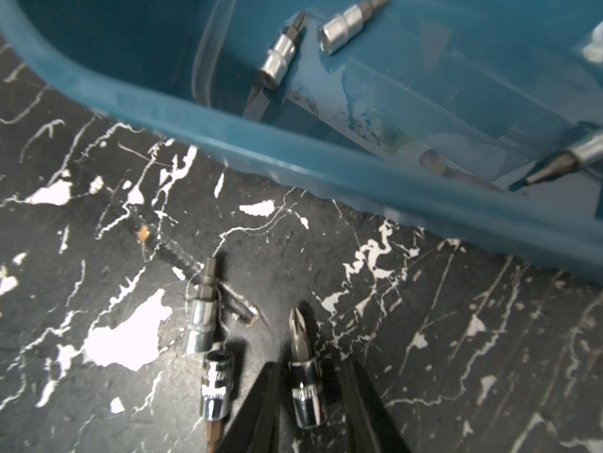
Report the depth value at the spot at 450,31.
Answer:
Depth: 4.3 inches.
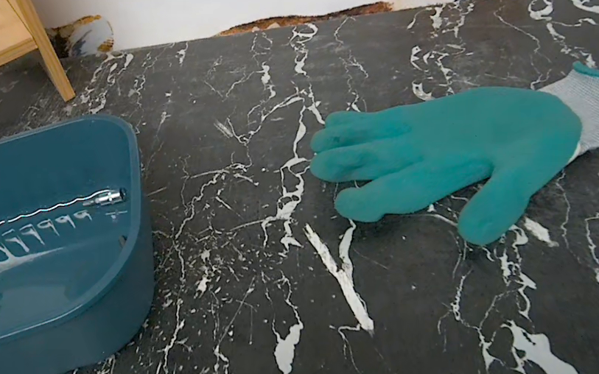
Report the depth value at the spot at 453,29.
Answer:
Depth: 18.8 inches.
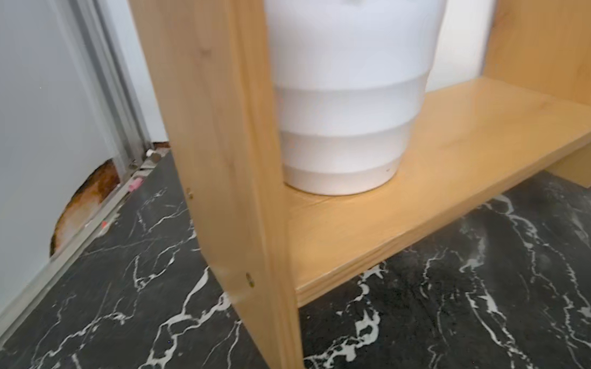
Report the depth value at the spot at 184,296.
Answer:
Depth: 10.8 inches.
